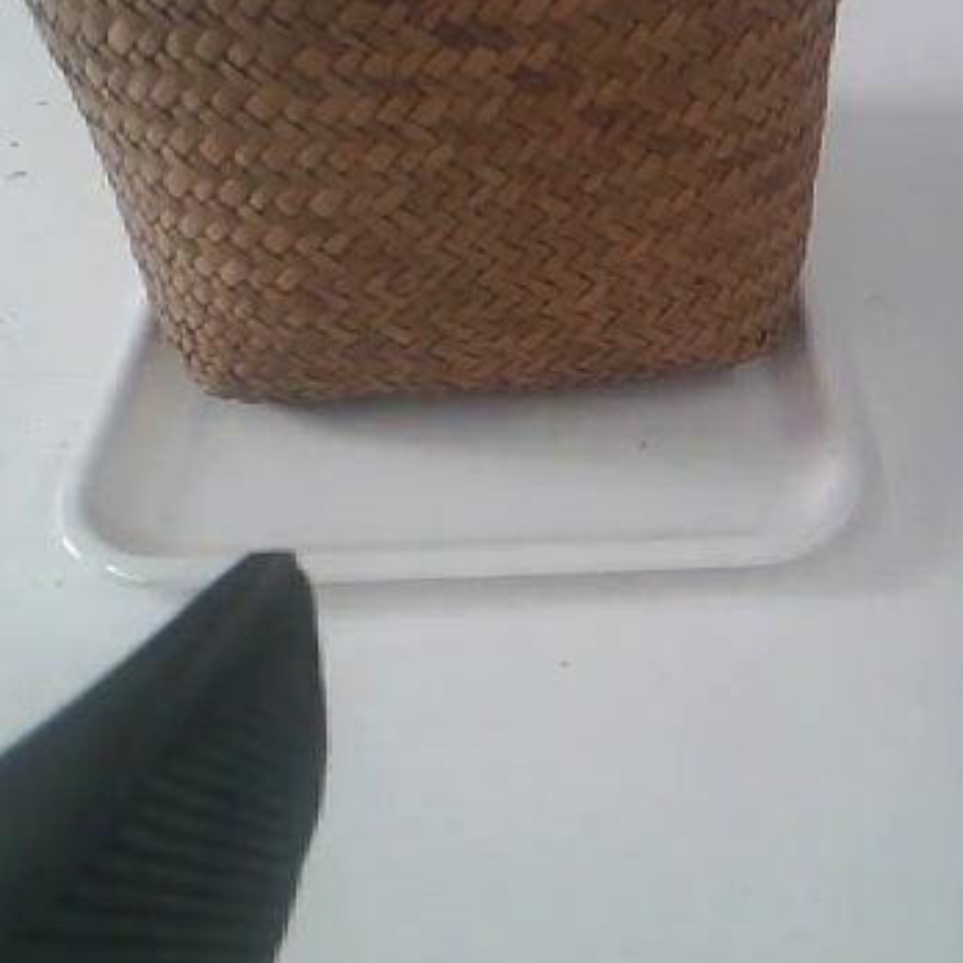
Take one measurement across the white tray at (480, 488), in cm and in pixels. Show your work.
Physical size ~ 20.4 cm
Edge pixels: (77, 452), (859, 426)
Size in pixels = sqrt((859 - 77)**2 + (452 - 426)**2) = 782 px
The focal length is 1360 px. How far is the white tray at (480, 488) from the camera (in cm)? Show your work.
Depth = focal length * physical size / size in pixels = 1360 * 20.4 / 782 = 35.5 cm
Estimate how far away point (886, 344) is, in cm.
39.7
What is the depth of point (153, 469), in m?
0.356
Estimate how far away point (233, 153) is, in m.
0.297
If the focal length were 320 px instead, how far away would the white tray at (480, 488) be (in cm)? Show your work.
Depth = focal length * physical size / size in pixels = 320 * 20.4 / 782 = 8.3 cm
